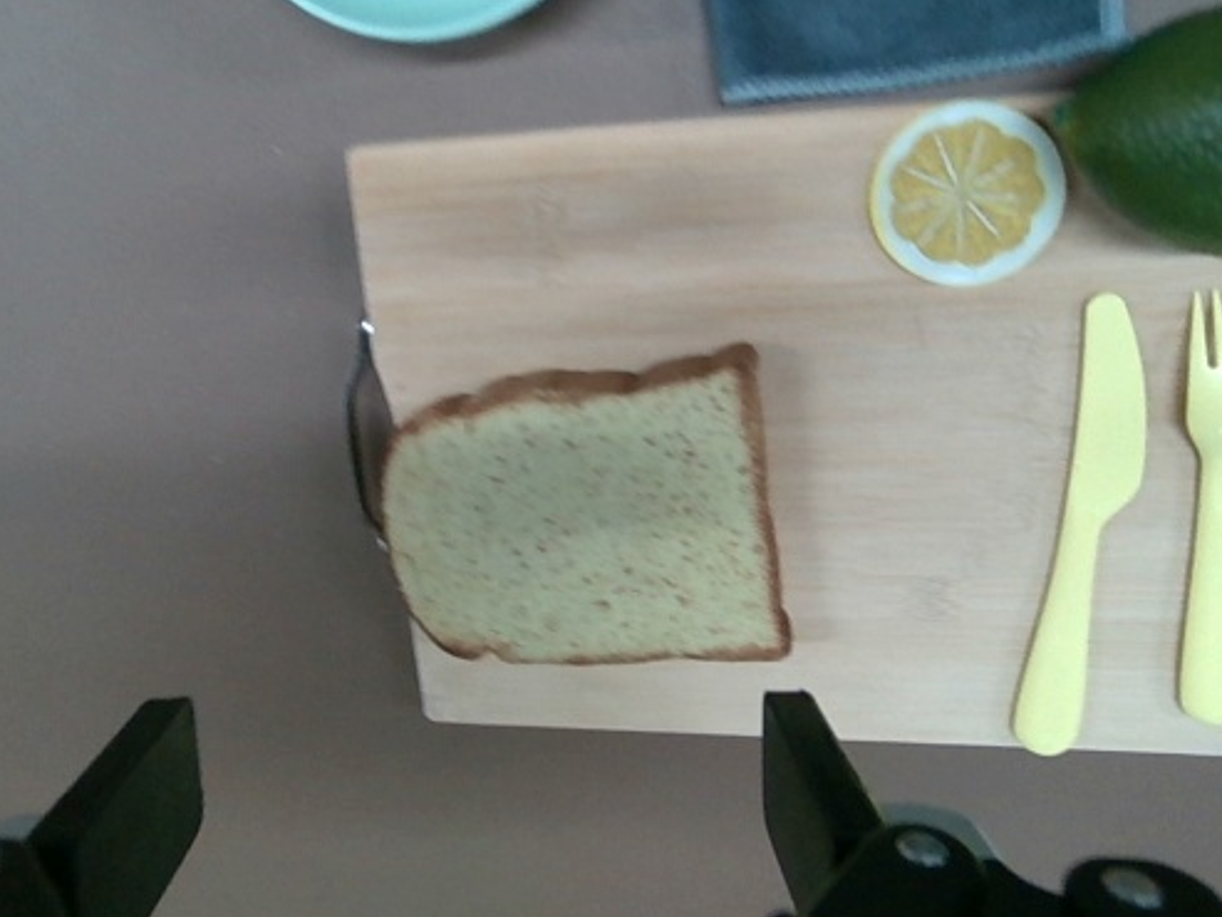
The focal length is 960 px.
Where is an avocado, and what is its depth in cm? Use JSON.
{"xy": [1208, 159], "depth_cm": 23.8}
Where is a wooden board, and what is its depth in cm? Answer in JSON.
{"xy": [613, 234], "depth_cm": 32.9}
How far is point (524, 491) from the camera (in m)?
0.35
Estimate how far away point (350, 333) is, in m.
0.37
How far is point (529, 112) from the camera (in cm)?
33.1
